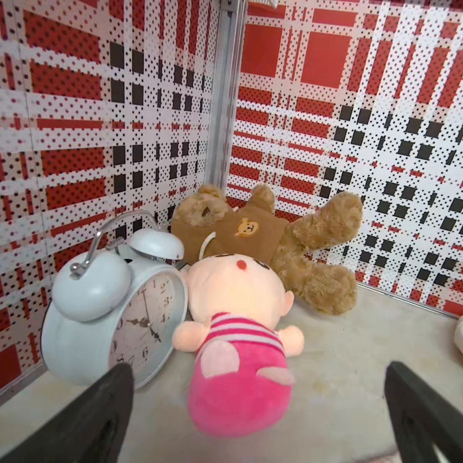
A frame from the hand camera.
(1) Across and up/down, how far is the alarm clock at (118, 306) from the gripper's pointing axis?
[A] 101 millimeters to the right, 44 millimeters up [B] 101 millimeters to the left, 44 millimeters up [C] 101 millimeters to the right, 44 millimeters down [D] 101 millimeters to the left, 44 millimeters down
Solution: D
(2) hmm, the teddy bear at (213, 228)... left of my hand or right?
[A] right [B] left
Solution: B
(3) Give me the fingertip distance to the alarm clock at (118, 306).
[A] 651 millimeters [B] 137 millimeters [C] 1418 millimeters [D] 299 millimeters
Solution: B
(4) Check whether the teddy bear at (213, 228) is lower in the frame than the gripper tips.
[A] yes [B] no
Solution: B
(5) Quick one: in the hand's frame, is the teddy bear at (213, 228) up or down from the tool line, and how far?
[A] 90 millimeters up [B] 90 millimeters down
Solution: B
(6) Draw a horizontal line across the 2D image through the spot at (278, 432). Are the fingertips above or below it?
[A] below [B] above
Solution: B
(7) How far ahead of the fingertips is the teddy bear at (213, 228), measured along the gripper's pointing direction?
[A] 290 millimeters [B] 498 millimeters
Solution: A
